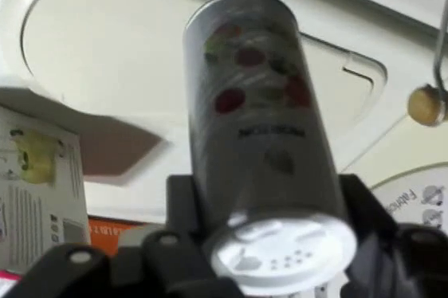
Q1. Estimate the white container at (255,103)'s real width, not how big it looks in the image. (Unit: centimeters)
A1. about 3.8 cm

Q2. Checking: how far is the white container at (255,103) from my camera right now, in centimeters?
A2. about 16.1 cm

